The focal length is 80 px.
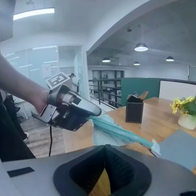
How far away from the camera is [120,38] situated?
3.23m

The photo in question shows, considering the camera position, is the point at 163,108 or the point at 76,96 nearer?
the point at 76,96

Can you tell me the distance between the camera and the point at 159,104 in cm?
61.6

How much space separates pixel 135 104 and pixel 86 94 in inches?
118.78

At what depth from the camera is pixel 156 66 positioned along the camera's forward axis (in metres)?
4.16

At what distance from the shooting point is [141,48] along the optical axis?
245.7 cm

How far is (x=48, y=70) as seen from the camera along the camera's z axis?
107.35 inches

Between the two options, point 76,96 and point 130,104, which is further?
point 130,104

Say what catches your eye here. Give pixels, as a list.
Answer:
- pouch [117,128]

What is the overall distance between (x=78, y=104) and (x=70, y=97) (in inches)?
1.23

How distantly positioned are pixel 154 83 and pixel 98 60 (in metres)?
4.54

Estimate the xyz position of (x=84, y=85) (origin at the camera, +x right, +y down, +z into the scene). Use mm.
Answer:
(-525, -483, 3236)

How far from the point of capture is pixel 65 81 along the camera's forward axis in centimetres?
22.3

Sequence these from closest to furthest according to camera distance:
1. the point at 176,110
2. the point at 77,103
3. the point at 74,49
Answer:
the point at 77,103 → the point at 176,110 → the point at 74,49

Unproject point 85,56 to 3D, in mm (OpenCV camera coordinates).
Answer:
(-492, -1580, 2941)

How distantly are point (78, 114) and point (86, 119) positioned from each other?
0.088 feet

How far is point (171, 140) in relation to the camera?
0.21 m

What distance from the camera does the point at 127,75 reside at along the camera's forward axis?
17.502 ft
